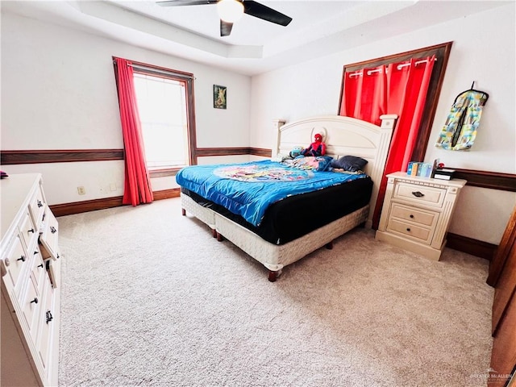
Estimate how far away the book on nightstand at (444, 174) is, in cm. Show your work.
Opposite edges: (434, 172), (453, 175)
Real size ~ 19.1 cm
Size in the image = sqrt((453 - 434)**2 + (175 - 172)**2) = 19 px
Focal length ~ 210 px
Depth = focal length * real size / size in the image = 210 * 19.1 / 19 = 211.1 cm
